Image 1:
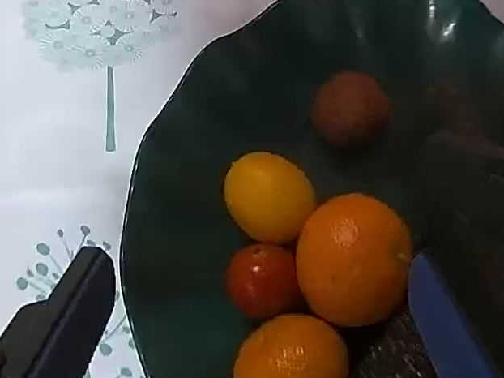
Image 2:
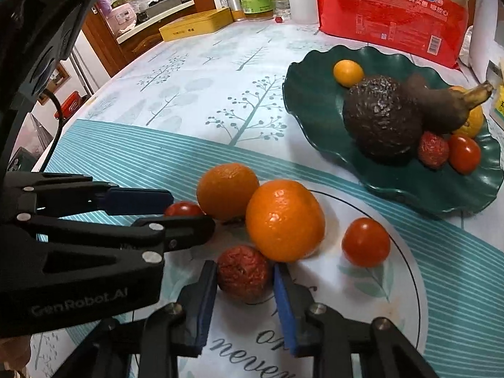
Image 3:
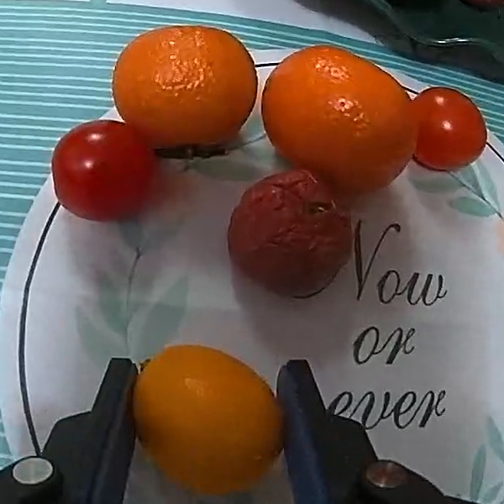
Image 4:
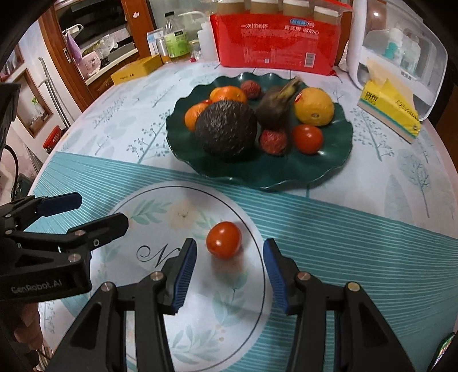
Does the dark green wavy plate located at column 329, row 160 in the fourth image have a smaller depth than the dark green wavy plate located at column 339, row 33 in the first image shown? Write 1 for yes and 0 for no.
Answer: 1
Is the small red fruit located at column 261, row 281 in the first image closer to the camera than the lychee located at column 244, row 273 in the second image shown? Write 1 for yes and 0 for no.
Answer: 0
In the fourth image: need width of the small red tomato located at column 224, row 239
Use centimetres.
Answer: 2.9 cm
